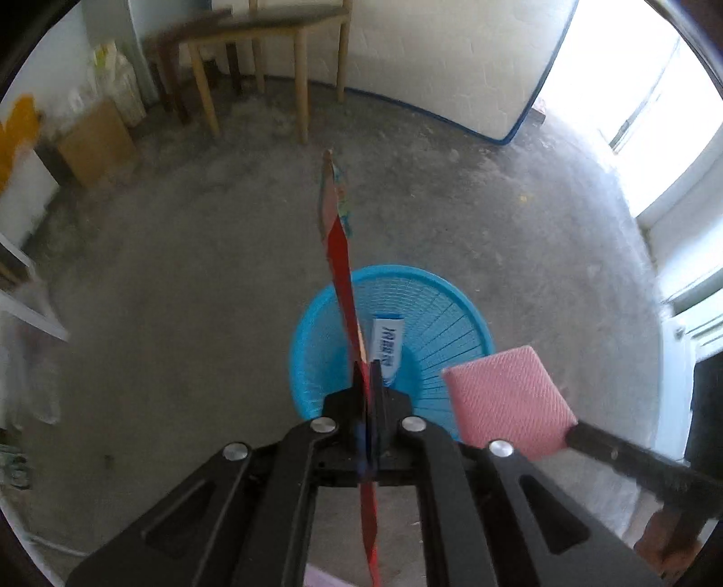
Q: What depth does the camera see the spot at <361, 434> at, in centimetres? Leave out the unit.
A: 7.9
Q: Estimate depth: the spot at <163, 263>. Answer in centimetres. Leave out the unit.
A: 54.3
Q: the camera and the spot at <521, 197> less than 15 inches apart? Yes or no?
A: No
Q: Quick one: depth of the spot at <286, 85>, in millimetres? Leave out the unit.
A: 879
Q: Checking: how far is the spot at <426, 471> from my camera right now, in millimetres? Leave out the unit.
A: 62
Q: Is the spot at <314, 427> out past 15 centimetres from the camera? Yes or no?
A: No
